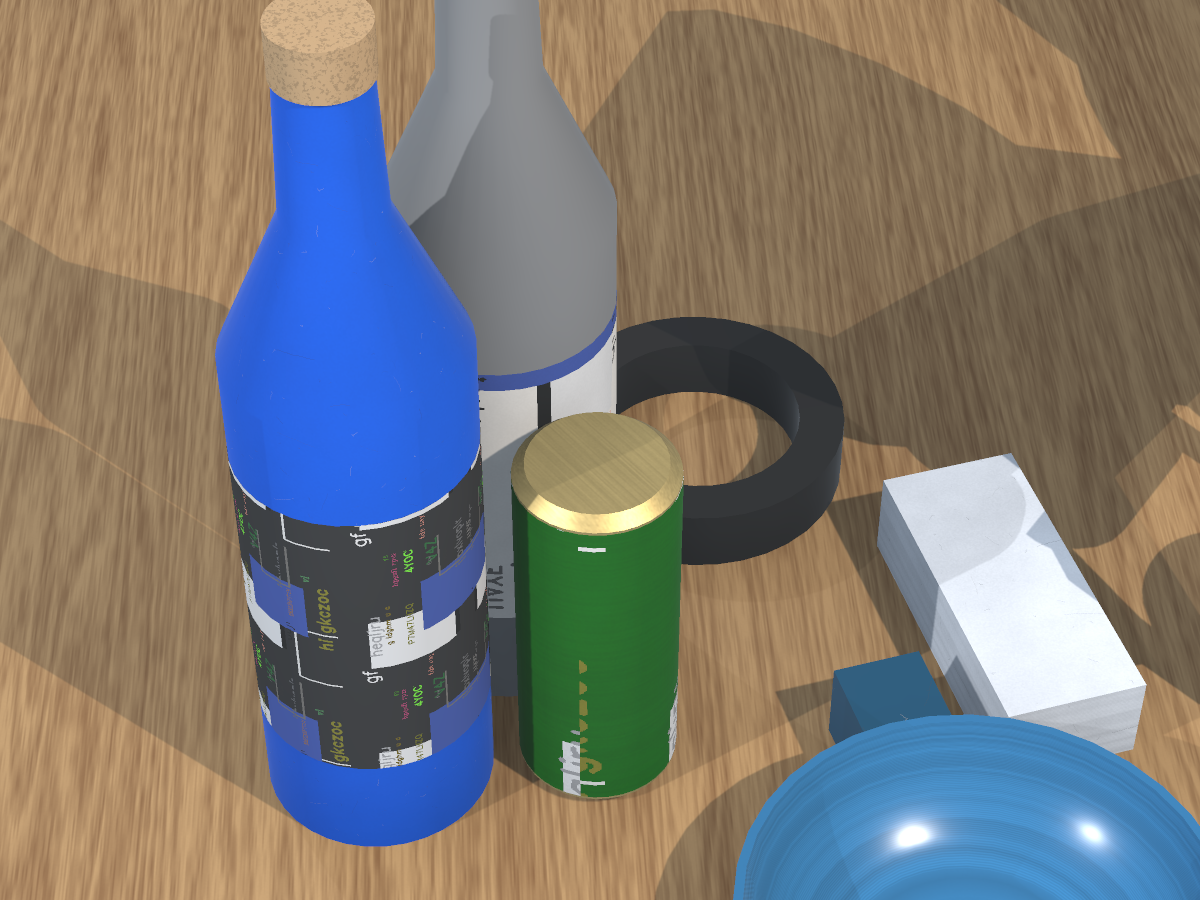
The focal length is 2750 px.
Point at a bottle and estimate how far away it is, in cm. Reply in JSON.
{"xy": [355, 466], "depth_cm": 78.1}
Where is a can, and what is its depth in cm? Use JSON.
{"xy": [597, 602], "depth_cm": 84.4}
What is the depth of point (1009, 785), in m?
0.893
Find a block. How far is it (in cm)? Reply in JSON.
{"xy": [1007, 603], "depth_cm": 93.5}
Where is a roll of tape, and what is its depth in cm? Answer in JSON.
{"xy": [760, 383], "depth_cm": 104.4}
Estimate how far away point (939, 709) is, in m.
0.904
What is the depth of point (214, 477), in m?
1.026
